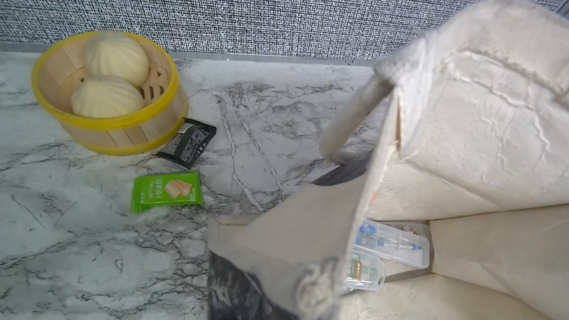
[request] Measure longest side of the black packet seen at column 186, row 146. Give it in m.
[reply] 0.069 m
